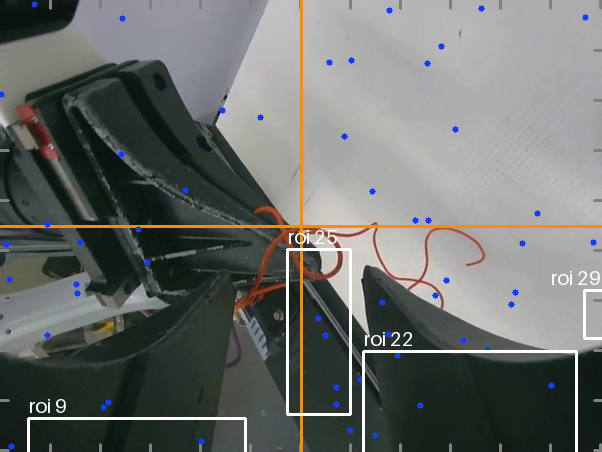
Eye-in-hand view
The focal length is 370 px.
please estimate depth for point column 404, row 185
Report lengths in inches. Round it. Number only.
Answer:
14
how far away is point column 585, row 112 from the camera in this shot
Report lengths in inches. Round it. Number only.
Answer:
10
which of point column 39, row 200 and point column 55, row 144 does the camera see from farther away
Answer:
point column 39, row 200
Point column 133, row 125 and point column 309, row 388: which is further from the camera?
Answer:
point column 309, row 388
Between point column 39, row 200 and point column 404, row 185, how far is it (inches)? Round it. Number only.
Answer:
11
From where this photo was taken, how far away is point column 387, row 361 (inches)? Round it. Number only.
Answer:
4
